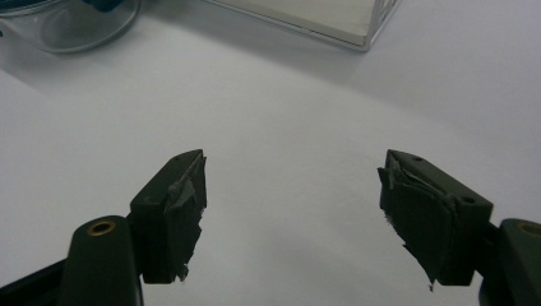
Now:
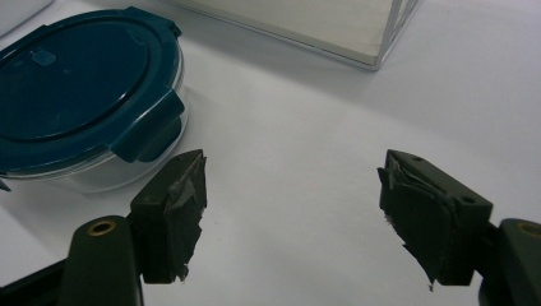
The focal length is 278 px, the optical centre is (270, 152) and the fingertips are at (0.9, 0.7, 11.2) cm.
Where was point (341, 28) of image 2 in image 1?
[329, 7]
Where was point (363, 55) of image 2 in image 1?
[351, 35]
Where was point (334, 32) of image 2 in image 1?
[322, 11]
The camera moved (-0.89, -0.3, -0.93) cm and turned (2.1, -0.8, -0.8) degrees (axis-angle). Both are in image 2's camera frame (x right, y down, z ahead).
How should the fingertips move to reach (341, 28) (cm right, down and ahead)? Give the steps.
In image 1: (329, 7)
Lens distortion: small
With the camera's turn undone = (329, 7) rotated by (-2.1, 0.8, 0.8) degrees = (334, 20)
Parallax in y = 20 − 28 = -8 px, too small to triangulate
Estimated depth ≈ 26.4 cm
Right of the camera = (x − centre x) × depth ÷ focal length = (341 − 270) × 26.4 ÷ 278 = 6.7 cm
Down from the camera = (y − centre y) × depth ÷ focal length = (28 − 152) × 26.4 ÷ 278 = -11.8 cm
From the fingertips = (right, down, depth) − fingertips = (6.7, -11.8, 26.4) − (0.9, 0.7, 11.2) = (5.8, -12.5, 15.2) cm
If I closed now, would that point be between the fingertips? no
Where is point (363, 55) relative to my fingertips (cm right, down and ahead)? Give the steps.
In image 1: (351, 35)
Lens distortion: small
With the camera's turn undone = (351, 35) rotated by (-2.1, 0.8, 0.8) degrees = (356, 48)
Parallax in x = 356 − 363 = -7 px, too small to triangulate
Estimated depth ≈ 24.5 cm
Right of the camera = (x − centre x) × depth ÷ focal length = (363 − 270) × 24.5 ÷ 278 = 8.2 cm
Down from the camera = (y − centre y) × depth ÷ focal length = (55 − 152) × 24.5 ÷ 278 = -8.5 cm
From the fingertips = (right, down, depth) − fingertips = (8.2, -8.5, 24.5) − (0.9, 0.7, 11.2) = (7.3, -9.2, 13.3) cm
If I closed now, would that point be between the fingertips? no
